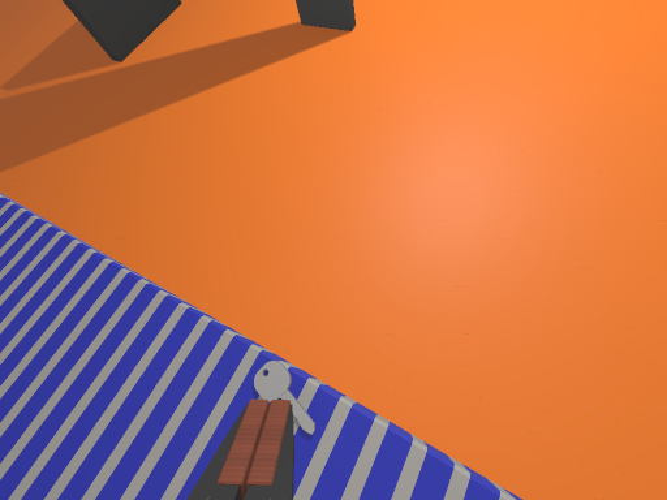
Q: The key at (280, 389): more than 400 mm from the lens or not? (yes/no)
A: no
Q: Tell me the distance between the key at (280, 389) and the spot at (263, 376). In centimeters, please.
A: 1.3 cm
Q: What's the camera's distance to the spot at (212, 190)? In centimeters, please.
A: 110.5 cm
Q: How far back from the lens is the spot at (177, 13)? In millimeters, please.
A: 1707 mm
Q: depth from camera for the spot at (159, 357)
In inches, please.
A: 8.1 in
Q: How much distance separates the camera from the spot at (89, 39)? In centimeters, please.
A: 176.2 cm
